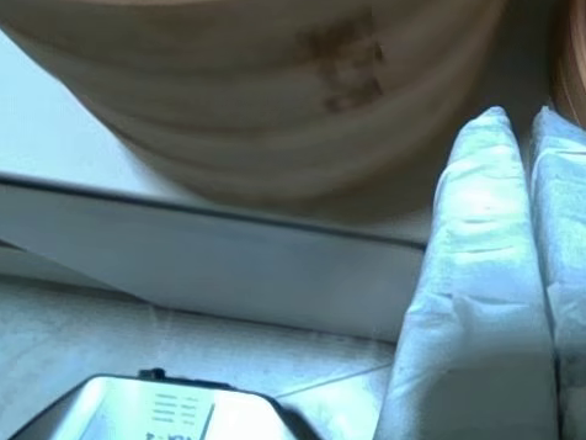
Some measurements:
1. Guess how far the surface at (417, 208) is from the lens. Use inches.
~17.8 in.
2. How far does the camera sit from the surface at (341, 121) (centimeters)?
~34.1 cm.
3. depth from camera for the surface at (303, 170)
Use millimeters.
~401 mm.
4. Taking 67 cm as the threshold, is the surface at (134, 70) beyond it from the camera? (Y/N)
N.
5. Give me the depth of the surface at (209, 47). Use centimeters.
~25.1 cm.
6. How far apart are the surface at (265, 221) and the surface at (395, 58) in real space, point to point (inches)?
~8.1 in.
